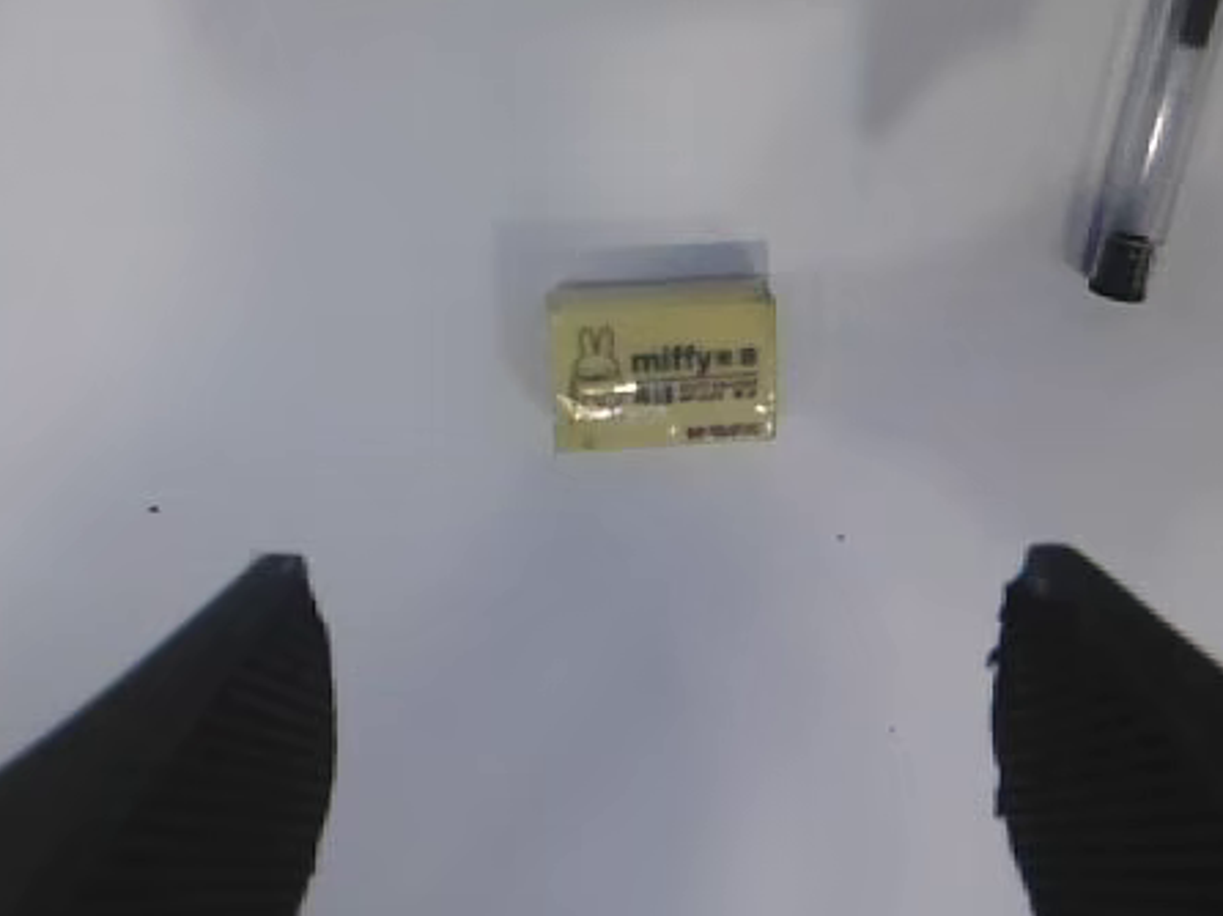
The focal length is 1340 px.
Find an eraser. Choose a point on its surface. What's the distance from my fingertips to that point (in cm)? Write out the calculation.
Where the fingertips would meet: pixel (658, 592), depth ≈ 12.1 cm
Eraser: pixel (656, 360), depth ≈ 18.3 cm
Ahead = object depth − fingertip depth = 18.3 − 12.1 = 6.2 cm
Right of the fingertips ≈ -0.1 cm
Down from the fingertips ≈ -1.9 cm
Straight-line distance = √(ahead² + right² + down²) = √(6.2² + (-0.1)² + (-1.9)²) = 6.5 cm
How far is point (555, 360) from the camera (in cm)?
18.2
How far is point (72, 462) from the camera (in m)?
0.194
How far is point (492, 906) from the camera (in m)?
0.222
